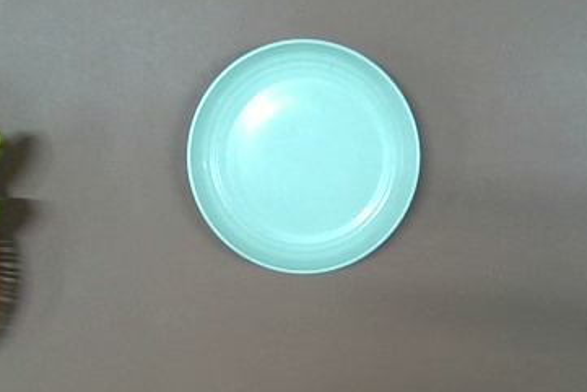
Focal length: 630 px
- Planning a pinch grasp on the plate: how wide is it?
- About 19.8 cm.
- How far is the plate from where the picture was taken?
- About 55.2 cm.
